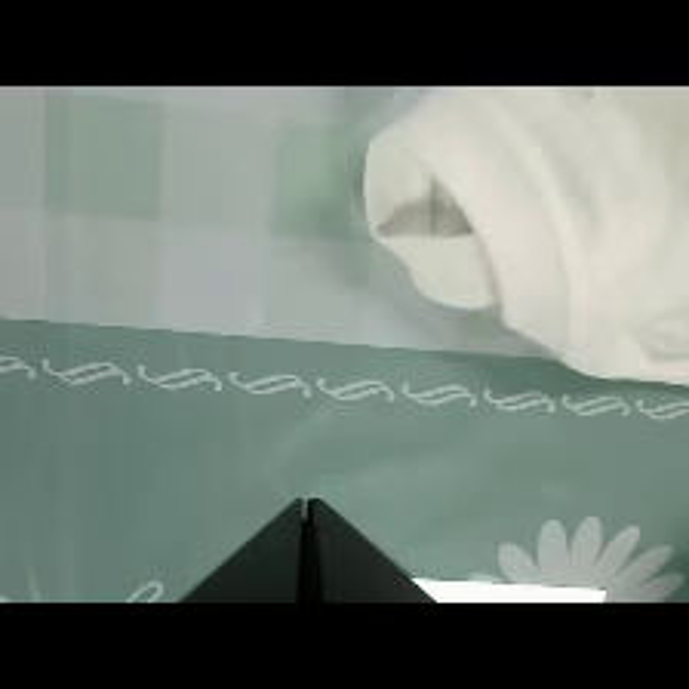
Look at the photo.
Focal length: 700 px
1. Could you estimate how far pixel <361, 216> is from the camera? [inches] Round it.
11
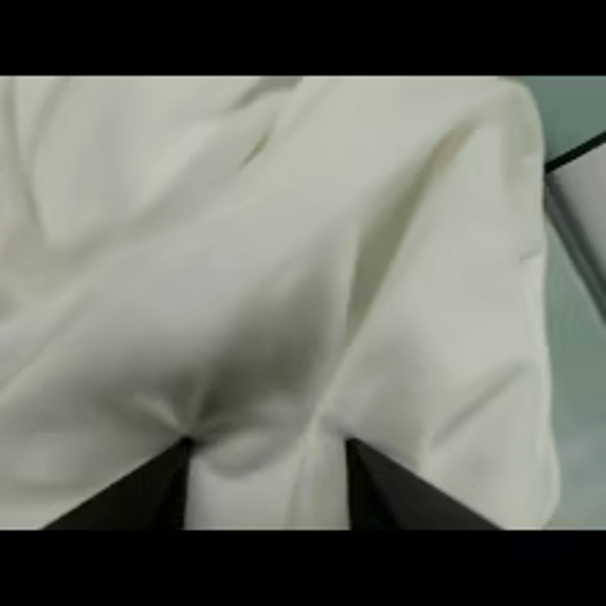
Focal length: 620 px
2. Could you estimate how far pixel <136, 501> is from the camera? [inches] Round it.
6
